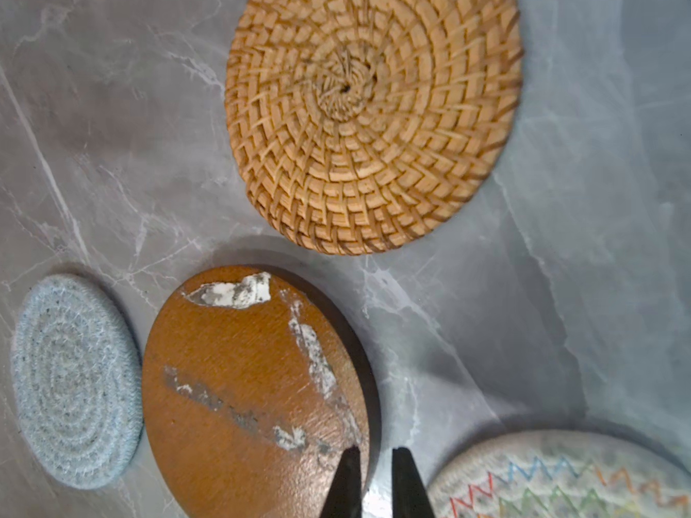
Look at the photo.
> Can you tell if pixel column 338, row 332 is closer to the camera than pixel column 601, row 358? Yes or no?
No.
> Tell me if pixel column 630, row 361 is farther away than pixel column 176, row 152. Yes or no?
No.
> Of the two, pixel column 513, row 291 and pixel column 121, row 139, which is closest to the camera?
That's pixel column 513, row 291.
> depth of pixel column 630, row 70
87mm from the camera.
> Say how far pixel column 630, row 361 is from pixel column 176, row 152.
~185mm
